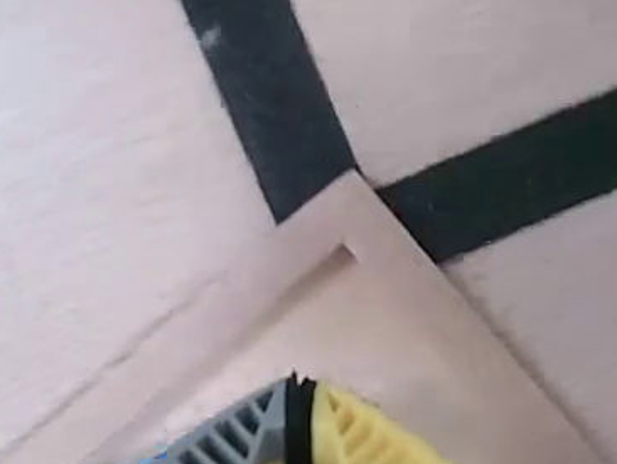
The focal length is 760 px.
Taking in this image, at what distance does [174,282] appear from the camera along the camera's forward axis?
149 millimetres

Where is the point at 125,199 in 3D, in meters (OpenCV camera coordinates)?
(-0.035, -0.006, 0.149)

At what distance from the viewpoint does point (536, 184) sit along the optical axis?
0.482ft

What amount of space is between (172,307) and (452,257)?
55mm

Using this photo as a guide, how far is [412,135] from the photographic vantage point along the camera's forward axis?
0.481 feet

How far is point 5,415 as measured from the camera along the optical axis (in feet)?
0.495

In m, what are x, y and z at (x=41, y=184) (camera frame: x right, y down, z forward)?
(-0.051, -0.009, 0.149)

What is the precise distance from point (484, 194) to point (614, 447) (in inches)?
2.26

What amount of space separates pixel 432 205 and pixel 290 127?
0.101 ft

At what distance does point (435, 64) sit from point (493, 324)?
5.1cm

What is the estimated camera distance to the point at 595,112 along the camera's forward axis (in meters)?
0.147

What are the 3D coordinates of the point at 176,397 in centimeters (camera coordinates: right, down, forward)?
(-2.6, 3.2, 15.0)

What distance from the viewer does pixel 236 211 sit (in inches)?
5.84

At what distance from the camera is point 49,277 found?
0.491ft

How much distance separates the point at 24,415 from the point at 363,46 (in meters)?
0.097

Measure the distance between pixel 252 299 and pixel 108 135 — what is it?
41 mm

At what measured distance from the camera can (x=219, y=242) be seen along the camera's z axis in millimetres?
149

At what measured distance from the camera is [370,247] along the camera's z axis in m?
0.145
